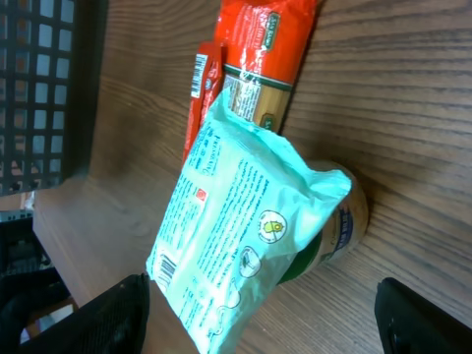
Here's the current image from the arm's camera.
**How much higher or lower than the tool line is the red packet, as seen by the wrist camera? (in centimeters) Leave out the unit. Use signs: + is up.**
3.5

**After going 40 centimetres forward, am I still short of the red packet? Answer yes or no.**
No.

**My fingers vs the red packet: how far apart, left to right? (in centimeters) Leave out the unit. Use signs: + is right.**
-4.4

